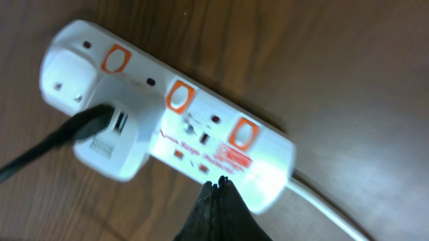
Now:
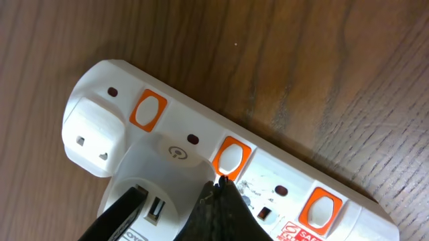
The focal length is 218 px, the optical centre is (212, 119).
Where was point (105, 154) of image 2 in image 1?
[79, 97]
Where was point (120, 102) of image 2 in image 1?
[93, 52]
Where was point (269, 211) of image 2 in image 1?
[207, 136]
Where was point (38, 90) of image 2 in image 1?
[13, 50]
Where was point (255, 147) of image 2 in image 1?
[198, 89]
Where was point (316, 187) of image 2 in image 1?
[240, 117]
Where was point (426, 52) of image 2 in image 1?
[309, 24]
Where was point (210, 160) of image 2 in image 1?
[164, 96]
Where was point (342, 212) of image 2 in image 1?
[258, 135]
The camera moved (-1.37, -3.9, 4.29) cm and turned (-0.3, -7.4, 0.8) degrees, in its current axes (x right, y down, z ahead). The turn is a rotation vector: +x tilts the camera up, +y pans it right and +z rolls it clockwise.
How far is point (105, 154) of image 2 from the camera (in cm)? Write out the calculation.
Same point in image 1: (79, 97)
Lens distortion: small
Corrected for the turn = (79, 97) rotated by (0.3, 7.4, -0.8) degrees = (115, 99)
Parallax in y = 99 - 154 = -55 px
Pixels from centre = 99 - 119 = -20 px
Depth = (focal length × move down - pixels from centre × move ahead) / parallax = (218 × (-3.9) - (-20) × 4.29) / (-55) = (-850.2 - (-85.8)) / (-55) = -764.4 / (-55) = 13.9 cm
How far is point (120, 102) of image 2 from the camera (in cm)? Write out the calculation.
Same point in image 1: (93, 52)
Lens distortion: small
Corrected for the turn = (93, 52) rotated by (0.3, 7.4, -0.8) degrees = (126, 56)
Parallax in y = 56 - 102 = -46 px
Pixels from centre = 56 - 119 = -63 px
Depth = (focal length × move down - pixels from centre × move ahead) / parallax = (218 × (-3.9) - (-63) × 4.29) / (-46) = (-850.2 - (-270.27)) / (-46) = -579.93 / (-46) = 12.6 cm
